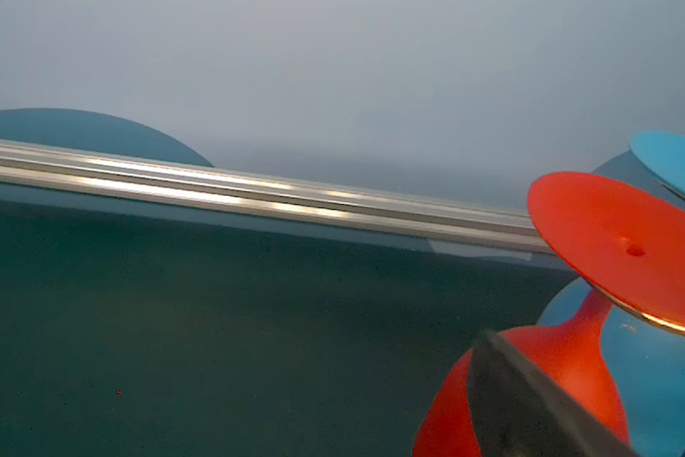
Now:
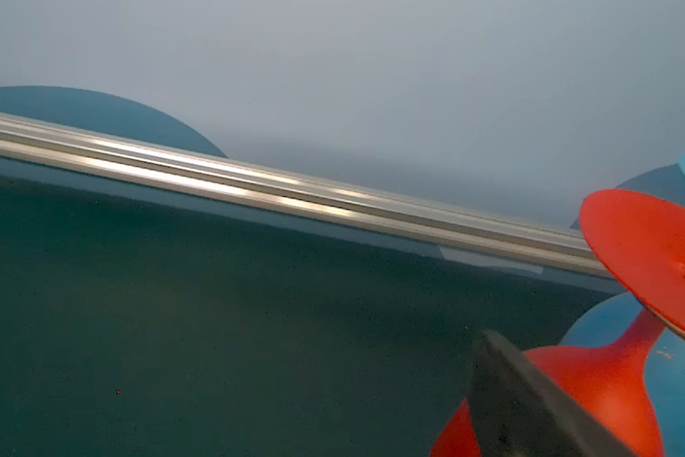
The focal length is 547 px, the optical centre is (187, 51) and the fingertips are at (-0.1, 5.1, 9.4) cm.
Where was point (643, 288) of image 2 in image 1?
[584, 264]
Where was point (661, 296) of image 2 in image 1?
[601, 270]
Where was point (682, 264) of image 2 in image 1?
[624, 239]
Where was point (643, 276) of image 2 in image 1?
[585, 253]
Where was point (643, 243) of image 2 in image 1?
[587, 221]
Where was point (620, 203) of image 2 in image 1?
[565, 185]
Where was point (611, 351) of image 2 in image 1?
[569, 327]
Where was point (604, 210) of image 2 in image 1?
[549, 192]
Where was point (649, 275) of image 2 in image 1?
[591, 251]
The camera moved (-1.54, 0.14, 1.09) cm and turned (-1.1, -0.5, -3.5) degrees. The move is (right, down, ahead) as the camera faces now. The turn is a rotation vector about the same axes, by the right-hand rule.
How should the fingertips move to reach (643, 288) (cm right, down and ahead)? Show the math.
Match in image 1: (584, 264)
Lens distortion: small
Corrected for the turn = (584, 264) rotated by (1.1, 0.5, 3.5) degrees = (575, 277)
Parallax in x = 575 - 643 = -68 px
Pixels from centre = 575 - 187 = 388 px
Depth = (focal length × move right - pixels from centre × move ahead) / parallax = (547 × (-1.54) - 388 × 1.09) / (-68) = (-842.38 - 422.92) / (-68) = -1265.3 / (-68) = 18.6 cm
Right of the camera ≈ 15.5 cm
Down from the camera ≈ 7.4 cm
From the fingertips = (right, down, depth) - fingertips = (15.5, 7.4, 18.6) - (-0.1, 5.1, 9.4) = (15.6, 2.3, 9.2) cm
Between the fingers? no
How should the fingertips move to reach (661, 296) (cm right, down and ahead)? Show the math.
Match in image 1: (601, 270)
Lens distortion: small
Corrected for the turn = (601, 270) rotated by (1.1, 0.5, 3.5) degrees = (591, 284)
Parallax in x = 591 - 661 = -70 px
Pixels from centre = 591 - 187 = 404 px
Depth = (focal length × move right - pixels from centre × move ahead) / parallax = (547 × (-1.54) - 404 × 1.09) / (-70) = (-842.38 - 440.36) / (-70) = -1282.74 / (-70) = 18.3 cm
Right of the camera ≈ 15.9 cm
Down from the camera ≈ 7.5 cm
From the fingertips = (right, down, depth) - fingertips = (15.9, 7.5, 18.3) - (-0.1, 5.1, 9.4) = (16.0, 2.4, 8.9) cm
Between the fingers? no
